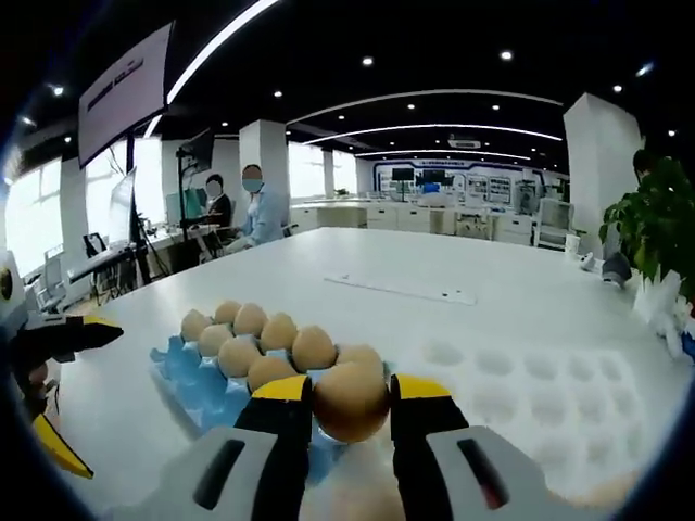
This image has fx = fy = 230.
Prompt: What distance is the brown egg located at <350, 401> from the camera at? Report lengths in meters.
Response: The brown egg located at <350, 401> sits about 0.092 meters away.

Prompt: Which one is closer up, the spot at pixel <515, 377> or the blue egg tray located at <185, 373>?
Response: The spot at pixel <515, 377> is nearer.

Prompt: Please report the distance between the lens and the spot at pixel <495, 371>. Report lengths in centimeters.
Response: It's 16.0 centimeters away.

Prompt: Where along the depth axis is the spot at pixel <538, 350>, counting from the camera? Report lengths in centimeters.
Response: It's 16.9 centimeters away.

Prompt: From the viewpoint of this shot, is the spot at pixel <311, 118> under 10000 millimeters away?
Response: Yes.

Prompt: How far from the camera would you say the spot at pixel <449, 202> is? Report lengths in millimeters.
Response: It's roughly 2529 millimeters from the lens.

